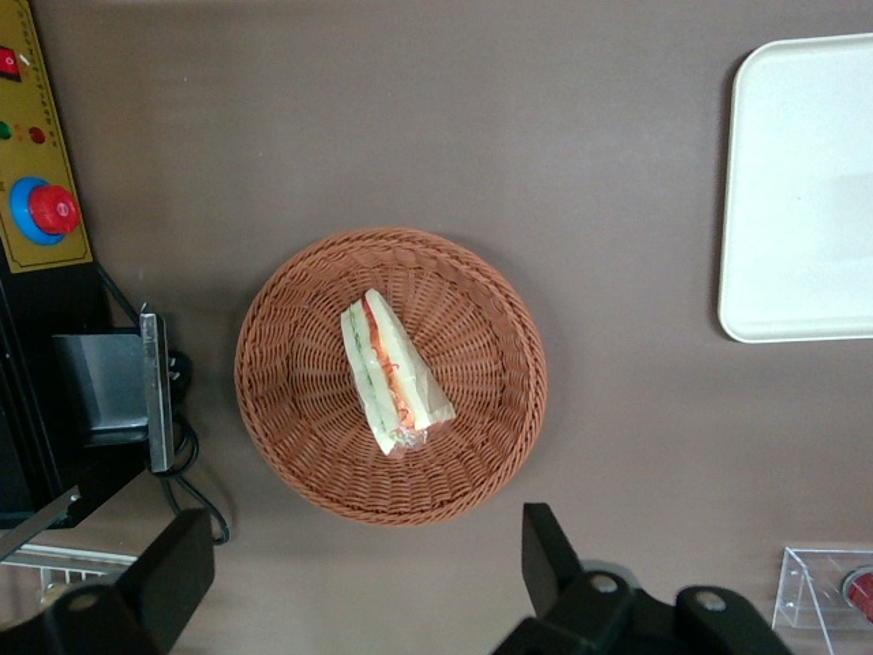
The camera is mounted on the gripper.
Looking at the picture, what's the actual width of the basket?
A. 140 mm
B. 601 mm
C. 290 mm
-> C
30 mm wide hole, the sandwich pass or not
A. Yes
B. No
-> B
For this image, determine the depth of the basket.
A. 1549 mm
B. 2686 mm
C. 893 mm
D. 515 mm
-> D
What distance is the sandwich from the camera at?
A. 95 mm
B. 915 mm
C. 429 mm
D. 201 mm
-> C
